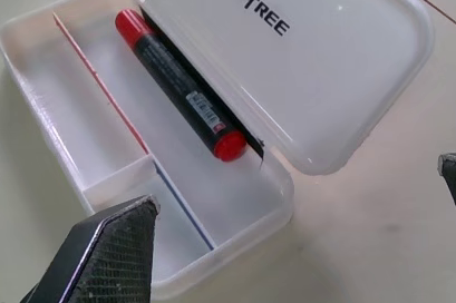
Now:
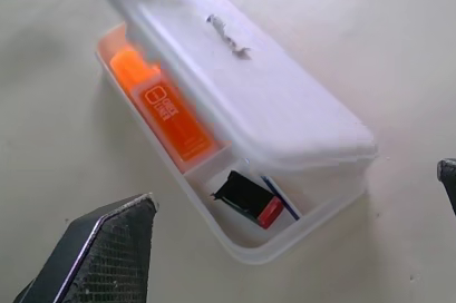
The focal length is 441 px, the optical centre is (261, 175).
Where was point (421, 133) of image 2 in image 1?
[353, 154]
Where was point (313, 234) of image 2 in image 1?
[232, 261]
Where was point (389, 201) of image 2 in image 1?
[316, 226]
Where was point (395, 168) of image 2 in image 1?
[324, 191]
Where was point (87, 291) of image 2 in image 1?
on the gripper
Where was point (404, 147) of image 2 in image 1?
[334, 168]
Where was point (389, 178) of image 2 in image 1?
[317, 201]
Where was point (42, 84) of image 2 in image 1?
out of view
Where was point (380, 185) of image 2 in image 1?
[307, 208]
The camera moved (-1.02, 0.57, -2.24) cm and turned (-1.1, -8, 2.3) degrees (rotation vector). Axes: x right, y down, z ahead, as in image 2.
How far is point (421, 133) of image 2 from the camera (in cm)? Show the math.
In image 1: (353, 154)
Lens distortion: small
Corrected for the turn = (353, 154) rotated by (1.1, 8, -2.3) degrees = (419, 139)
Disparity in y = 139 − 133 = 6 px, too small to triangulate
Depth ≈ 24.9 cm
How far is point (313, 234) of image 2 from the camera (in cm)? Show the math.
In image 1: (232, 261)
Lens distortion: small
Corrected for the turn = (232, 261) rotated by (1.1, 8, -2.3) degrees = (297, 252)
Disparity in y = 252 − 234 = 18 px
Pixels from centre = 252 − 175 = 77 px
Depth = (focal length × move down − pixels from centre × move ahead) / disparity = (441 × 0.57 − 77 × (-2.24)) / 18 = (251.37 − (-172.48)) / 18 = 423.85 / 18 = 23.5 cm
